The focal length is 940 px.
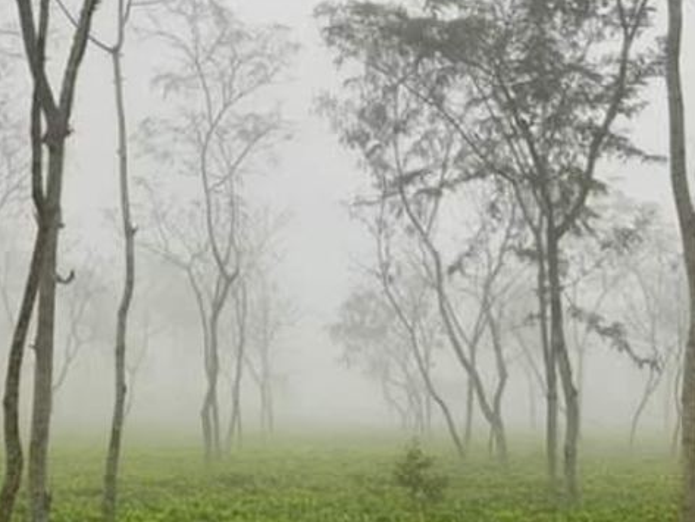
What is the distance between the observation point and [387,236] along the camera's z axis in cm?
3963

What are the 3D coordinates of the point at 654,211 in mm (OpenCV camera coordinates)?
(12430, -1988, 42280)

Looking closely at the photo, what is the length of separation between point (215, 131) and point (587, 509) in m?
23.4

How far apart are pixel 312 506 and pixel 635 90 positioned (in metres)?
11.5

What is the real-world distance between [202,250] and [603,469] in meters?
20.1

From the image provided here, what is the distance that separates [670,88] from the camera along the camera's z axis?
15656 mm

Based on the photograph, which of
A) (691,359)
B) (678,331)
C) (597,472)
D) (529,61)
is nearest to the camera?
(691,359)

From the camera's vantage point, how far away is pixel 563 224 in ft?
69.1

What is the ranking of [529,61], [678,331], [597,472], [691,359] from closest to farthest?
[691,359], [529,61], [597,472], [678,331]

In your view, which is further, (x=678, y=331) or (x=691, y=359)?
(x=678, y=331)

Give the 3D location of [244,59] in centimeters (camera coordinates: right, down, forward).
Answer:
(-389, -734, 3473)

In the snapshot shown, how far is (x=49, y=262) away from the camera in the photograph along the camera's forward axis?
12.6 metres

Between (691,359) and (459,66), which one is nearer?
(691,359)

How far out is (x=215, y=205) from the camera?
40788mm

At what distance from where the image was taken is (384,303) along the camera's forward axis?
227 ft

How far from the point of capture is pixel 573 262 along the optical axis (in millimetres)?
45480

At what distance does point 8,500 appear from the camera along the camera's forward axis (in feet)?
30.1

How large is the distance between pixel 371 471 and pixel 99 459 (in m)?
9.60

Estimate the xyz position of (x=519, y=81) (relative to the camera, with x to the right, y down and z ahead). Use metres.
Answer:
(3.82, -4.12, 23.17)

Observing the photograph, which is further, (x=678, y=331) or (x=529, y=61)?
(x=678, y=331)

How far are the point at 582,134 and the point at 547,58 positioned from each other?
1.94m

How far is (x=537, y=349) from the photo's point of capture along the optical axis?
82958 mm

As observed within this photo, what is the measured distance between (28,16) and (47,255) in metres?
2.83
